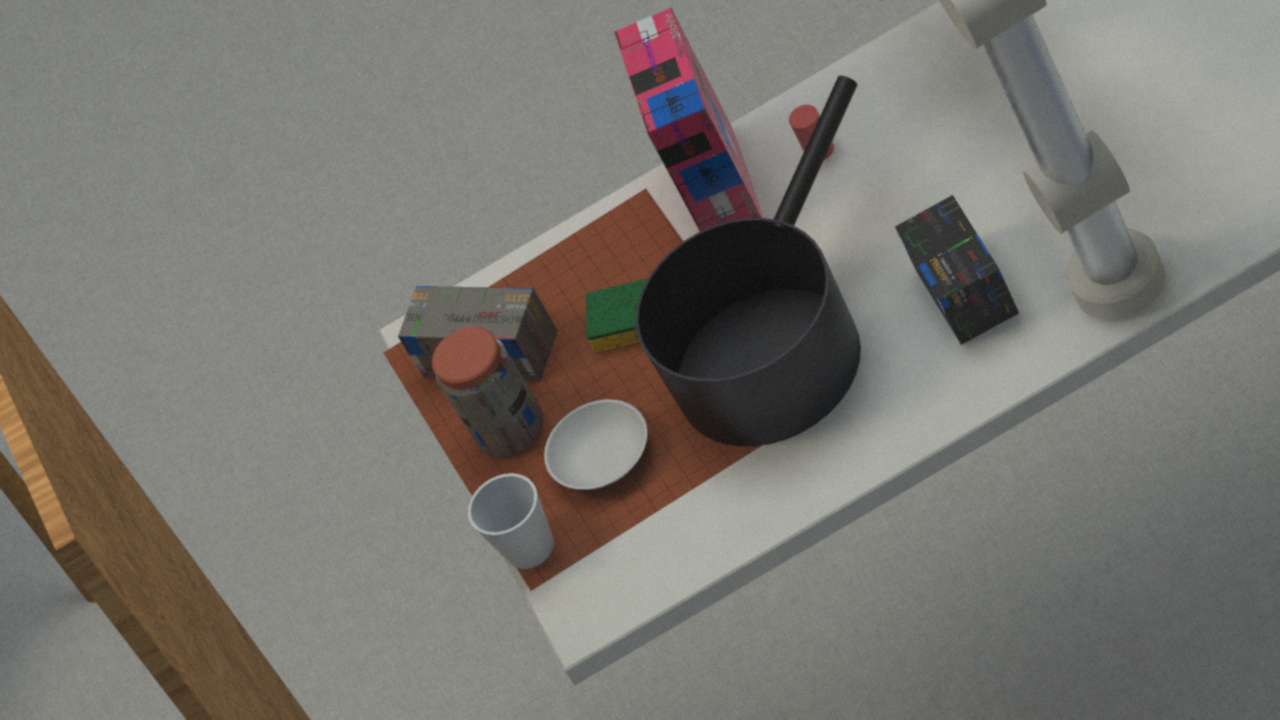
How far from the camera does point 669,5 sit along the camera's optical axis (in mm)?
6049

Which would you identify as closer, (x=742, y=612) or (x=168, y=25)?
(x=742, y=612)

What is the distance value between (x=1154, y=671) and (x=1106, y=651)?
0.066m

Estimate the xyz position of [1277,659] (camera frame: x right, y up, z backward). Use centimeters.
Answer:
(71.2, -33.5, -510.9)

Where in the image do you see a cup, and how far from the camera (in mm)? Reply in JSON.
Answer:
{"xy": [512, 520], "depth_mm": 4530}

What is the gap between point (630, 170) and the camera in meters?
5.894

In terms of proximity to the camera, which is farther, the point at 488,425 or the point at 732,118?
the point at 732,118

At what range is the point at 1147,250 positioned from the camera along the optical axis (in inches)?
174.89

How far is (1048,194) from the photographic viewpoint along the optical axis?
4318 mm

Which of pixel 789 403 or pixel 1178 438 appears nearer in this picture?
pixel 789 403

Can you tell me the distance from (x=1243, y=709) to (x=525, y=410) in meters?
0.995

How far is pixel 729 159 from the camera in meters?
4.587

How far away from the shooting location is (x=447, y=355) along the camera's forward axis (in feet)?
14.891

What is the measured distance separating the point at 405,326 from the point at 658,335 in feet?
0.918

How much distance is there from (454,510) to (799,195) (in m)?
1.239

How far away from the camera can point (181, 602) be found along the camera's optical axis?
455.6cm

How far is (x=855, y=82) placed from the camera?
4.564 meters

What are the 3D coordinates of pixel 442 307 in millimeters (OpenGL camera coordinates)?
(-201, 54, -4659)

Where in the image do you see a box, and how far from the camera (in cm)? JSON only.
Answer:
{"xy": [686, 121], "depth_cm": 453.5}
